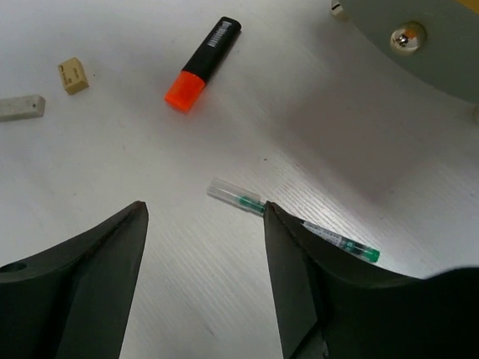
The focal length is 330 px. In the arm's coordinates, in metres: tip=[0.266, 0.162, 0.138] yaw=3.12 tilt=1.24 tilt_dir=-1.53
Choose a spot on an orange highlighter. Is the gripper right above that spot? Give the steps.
Orange highlighter: at (202, 63)
Spot straight below the gripper: (237, 245)
Error right in the image ~ -0.029 m
Error up in the image ~ 0.164 m
Image right, in the arm's axes = (cos(yaw), sin(yaw)) = (cos(3.12), sin(3.12)) = (-1.000, 0.022)
Image up, in the arm's axes = (-sin(yaw), cos(yaw)) = (-0.022, -1.000)
Move = error right * image right + error up * image up = -0.029 * (-1.000, 0.022) + 0.164 * (-0.022, -1.000) = (0.025, -0.165) m
New position = tip + move = (0.266, 0.162) + (0.025, -0.165) = (0.291, -0.003) m
Length of the move = sqrt(0.025**2 + (-0.165)**2) = 0.167 m
Lined up (within 0.02 m)? 0.167 >= 0.02, so no
